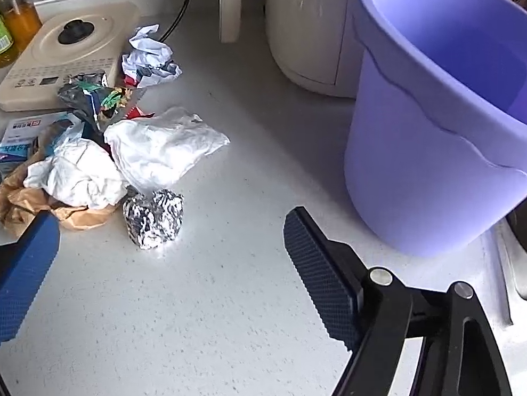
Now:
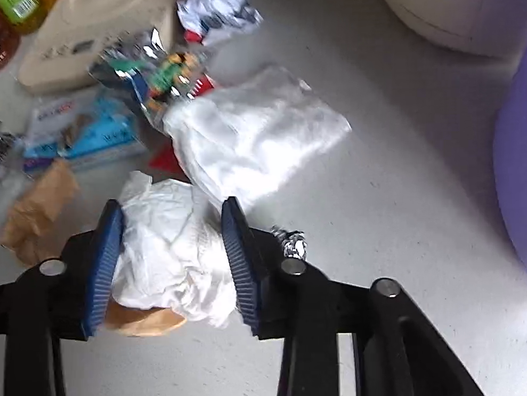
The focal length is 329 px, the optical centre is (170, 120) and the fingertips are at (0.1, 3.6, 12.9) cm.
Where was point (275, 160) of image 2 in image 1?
[176, 160]
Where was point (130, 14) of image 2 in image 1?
[86, 60]
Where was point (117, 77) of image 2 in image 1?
[80, 96]
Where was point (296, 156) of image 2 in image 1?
[190, 158]
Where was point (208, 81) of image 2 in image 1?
[137, 110]
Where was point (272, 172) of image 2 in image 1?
[175, 168]
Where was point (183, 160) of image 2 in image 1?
[116, 159]
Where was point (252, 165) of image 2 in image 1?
[161, 163]
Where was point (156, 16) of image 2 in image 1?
[106, 64]
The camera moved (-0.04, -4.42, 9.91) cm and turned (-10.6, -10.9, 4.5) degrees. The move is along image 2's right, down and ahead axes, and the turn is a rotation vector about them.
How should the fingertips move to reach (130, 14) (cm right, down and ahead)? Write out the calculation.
In image 1: (86, 60)
Lens distortion: too large to triangulate
Depth by eye ≈ 29.6 cm
Right of the camera ≈ -3.8 cm
Down from the camera ≈ -10.0 cm
From the fingertips = (right, down, depth) − fingertips = (-3.8, -10.0, 29.6) − (0.1, 3.6, 12.9) = (-3.9, -13.6, 16.7) cm
Between the fingers? no
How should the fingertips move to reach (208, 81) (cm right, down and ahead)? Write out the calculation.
In image 1: (137, 110)
Lens distortion: small
With the camera's turn undone = (137, 110) rotated by (10.6, 10.9, -4.5) degrees = (197, 48)
Shift in y = 48 − 81 = -33 px
Pixels from centre = 48 − 120 = -72 px
Depth = (focal length × move down − pixels from centre × move ahead) ÷ shift = (329 × (-4.42) − (-72) × 9.91) ÷ (-33) = (-1454.18 − (-713.52)) ÷ (-33) = -740.66 ÷ (-33) = 22.4 cm
Right of the camera = (x − centre x) × depth ÷ focal length = (208 − 170) × 22.4 ÷ 329 = 2.6 cm
Down from the camera = (y − centre y) × depth ÷ focal length = (81 − 120) × 22.4 ÷ 329 = -2.7 cm
From the fingertips = (right, down, depth) − fingertips = (2.6, -2.7, 22.4) − (0.1, 3.6, 12.9) = (2.5, -6.3, 9.5) cm
Between the fingers? no
